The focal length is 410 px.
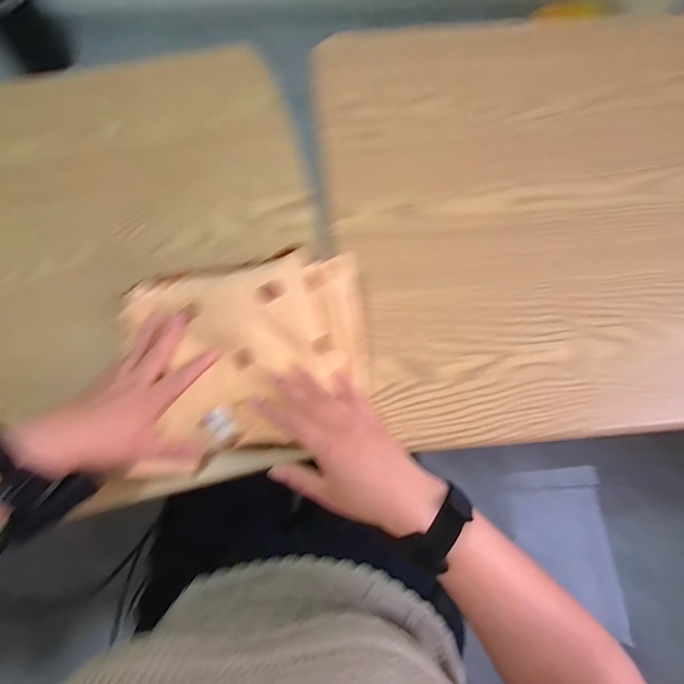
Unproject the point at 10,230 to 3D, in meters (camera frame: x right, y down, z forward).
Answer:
(-0.395, -0.133, 0.489)

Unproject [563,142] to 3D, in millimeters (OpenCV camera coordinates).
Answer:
(283, -255, 524)

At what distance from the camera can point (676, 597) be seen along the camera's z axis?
1090mm

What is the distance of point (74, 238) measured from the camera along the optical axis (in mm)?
481

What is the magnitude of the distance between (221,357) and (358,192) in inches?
10.12

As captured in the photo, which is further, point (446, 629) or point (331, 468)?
point (446, 629)

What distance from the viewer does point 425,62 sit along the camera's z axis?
0.557m

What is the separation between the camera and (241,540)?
568mm

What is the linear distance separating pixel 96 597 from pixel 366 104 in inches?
27.22

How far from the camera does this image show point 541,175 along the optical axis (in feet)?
1.701

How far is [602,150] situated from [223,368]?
0.529 m

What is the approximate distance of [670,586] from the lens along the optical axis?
3.635ft

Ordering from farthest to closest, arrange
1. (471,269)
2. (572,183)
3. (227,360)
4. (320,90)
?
(320,90) → (572,183) → (471,269) → (227,360)

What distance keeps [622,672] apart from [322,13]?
194.8cm

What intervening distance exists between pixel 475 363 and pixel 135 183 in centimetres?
46.0

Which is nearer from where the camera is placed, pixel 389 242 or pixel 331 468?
pixel 331 468

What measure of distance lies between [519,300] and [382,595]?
361 mm

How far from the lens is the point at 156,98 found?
53.7 centimetres

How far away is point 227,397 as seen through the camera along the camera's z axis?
388mm

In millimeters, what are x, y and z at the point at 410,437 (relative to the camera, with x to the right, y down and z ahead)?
(65, 91, 390)

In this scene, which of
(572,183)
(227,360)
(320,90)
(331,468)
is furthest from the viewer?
(320,90)

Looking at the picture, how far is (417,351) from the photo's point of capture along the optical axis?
42.4 cm
